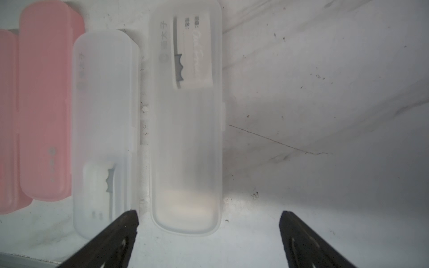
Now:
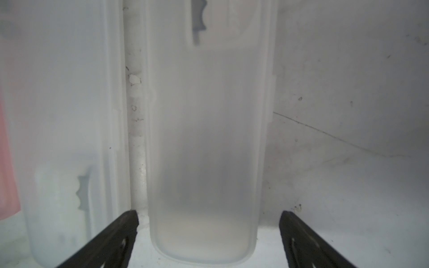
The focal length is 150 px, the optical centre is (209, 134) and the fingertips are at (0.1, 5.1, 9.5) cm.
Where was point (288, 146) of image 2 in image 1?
[243, 148]
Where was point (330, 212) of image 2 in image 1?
[280, 198]
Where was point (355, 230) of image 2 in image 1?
[301, 213]
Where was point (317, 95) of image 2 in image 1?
[259, 113]
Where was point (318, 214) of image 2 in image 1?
[271, 199]
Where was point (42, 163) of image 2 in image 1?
[87, 161]
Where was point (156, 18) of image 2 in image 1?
[156, 75]
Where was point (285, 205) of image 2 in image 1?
[246, 193]
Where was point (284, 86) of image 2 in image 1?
[236, 108]
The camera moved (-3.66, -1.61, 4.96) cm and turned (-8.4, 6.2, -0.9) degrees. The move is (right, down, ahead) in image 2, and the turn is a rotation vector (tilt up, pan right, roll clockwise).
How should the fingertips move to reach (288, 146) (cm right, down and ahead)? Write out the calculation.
Same point in image 1: (243, 148)
Lens distortion: small
Corrected for the turn = (243, 148) rotated by (8.4, -6.2, 0.9) degrees = (226, 126)
Shift in x = 226 - 288 = -62 px
Pixels from centre = 226 - 209 = 17 px
Depth = (focal length · move right - pixels from centre · move ahead) / shift = (150 · (-3.66) - 17 · 4.96) / (-62) = (-549 - 84.32) / (-62) = -633.32 / (-62) = 10.2 cm
Right of the camera = (x - centre x) · depth / focal length = (288 - 209) · 10.2 / 150 = 5.4 cm
Down from the camera = (y - centre y) · depth / focal length = (146 - 134) · 10.2 / 150 = 0.8 cm
From the fingertips = (right, down, depth) - fingertips = (5.4, 0.8, 10.2) - (0.1, 5.1, 9.5) = (5.3, -4.3, 0.7) cm
Between the fingers? no
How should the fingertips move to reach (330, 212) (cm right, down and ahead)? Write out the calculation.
Same point in image 1: (280, 198)
Lens distortion: small
Corrected for the turn = (280, 198) rotated by (8.4, -6.2, 0.9) degrees = (257, 172)
Shift in x = 257 - 330 = -73 px
Pixels from centre = 257 - 209 = 48 px
Depth = (focal length · move right - pixels from centre · move ahead) / shift = (150 · (-3.66) - 48 · 4.96) / (-73) = (-549 - 238.08) / (-73) = -787.08 / (-73) = 10.8 cm
Right of the camera ≈ 8.7 cm
Down from the camera ≈ 5.3 cm
From the fingertips = (right, down, depth) - fingertips = (8.7, 5.3, 10.8) - (0.1, 5.1, 9.5) = (8.6, 0.2, 1.3) cm
Between the fingers? no
